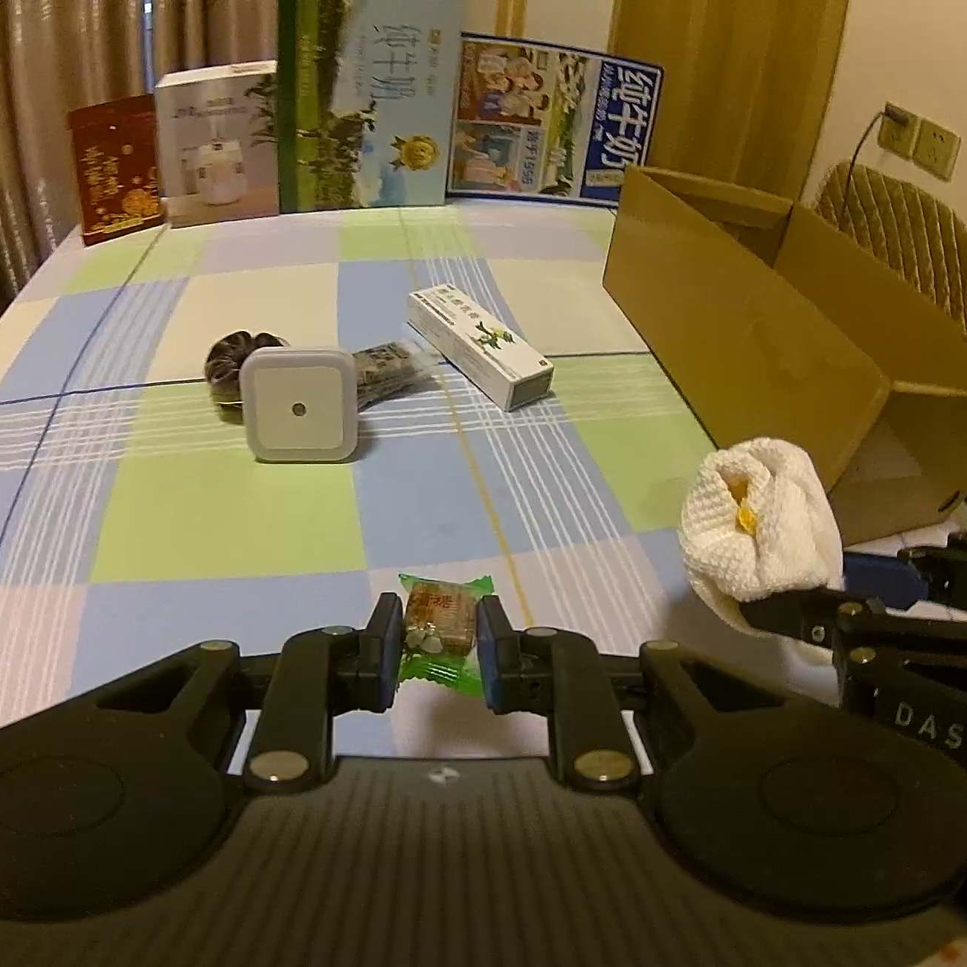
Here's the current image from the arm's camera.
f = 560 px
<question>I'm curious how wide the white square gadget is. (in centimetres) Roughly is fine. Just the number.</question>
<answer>6</answer>
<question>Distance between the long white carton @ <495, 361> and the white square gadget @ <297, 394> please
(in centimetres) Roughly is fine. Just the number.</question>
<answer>14</answer>
